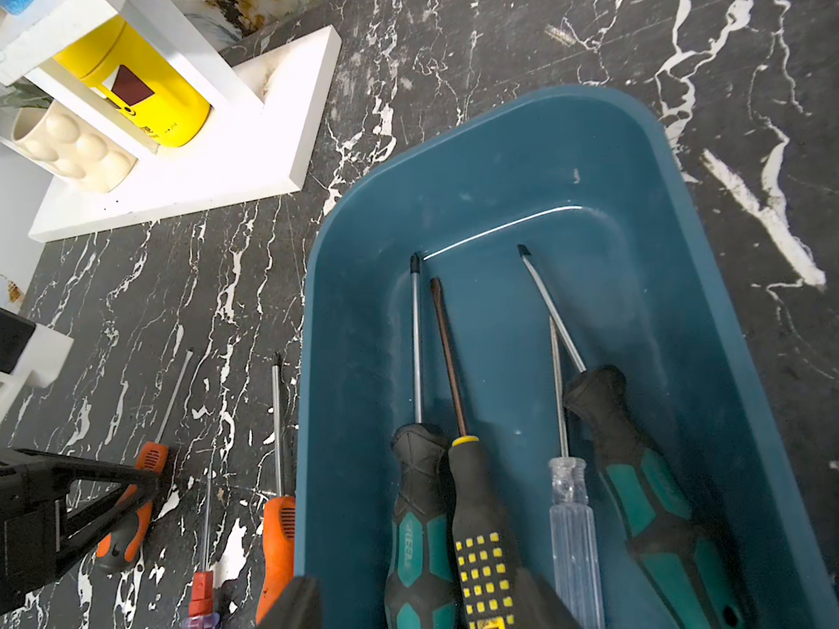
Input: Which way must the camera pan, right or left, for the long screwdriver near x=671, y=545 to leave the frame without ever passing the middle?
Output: left
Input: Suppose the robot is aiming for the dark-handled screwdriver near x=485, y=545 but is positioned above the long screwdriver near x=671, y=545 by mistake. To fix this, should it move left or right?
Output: left
